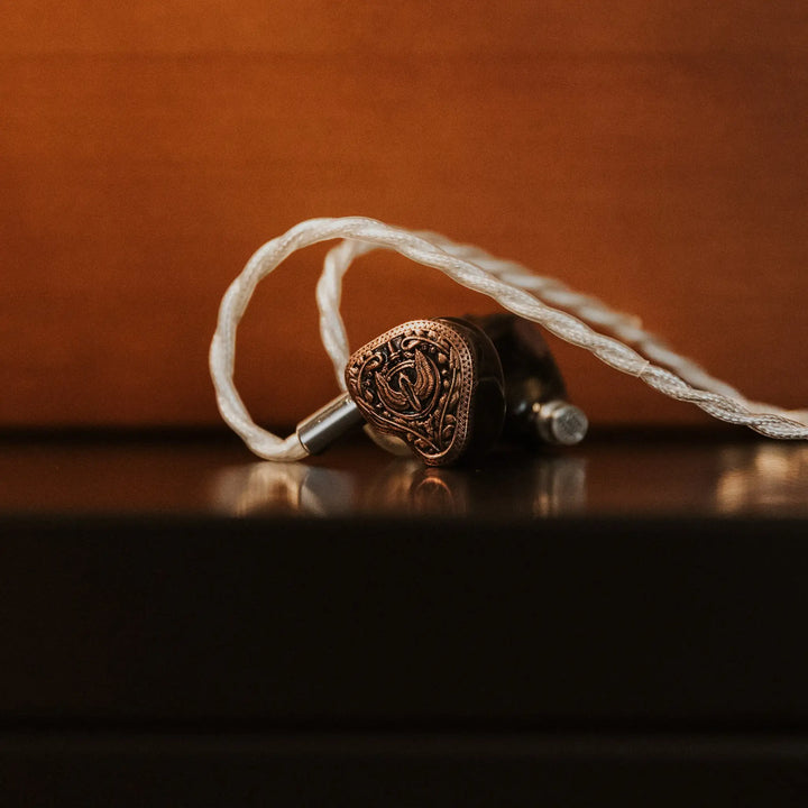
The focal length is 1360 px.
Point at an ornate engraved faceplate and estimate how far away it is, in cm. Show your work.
Position in the image: (416, 387)
Edge pixels: (387, 331), (455, 459)
Span in pixels = √((455 − 387)² + (459 − 331)²) = 145 px
Real span ≈ 2.1 cm
Distance = focal length × real span ÷ span in pixels = 1360 × 2.1 ÷ 145 = 19.7 cm
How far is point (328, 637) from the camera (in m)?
0.17
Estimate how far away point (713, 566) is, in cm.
16.4
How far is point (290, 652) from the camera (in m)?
0.17
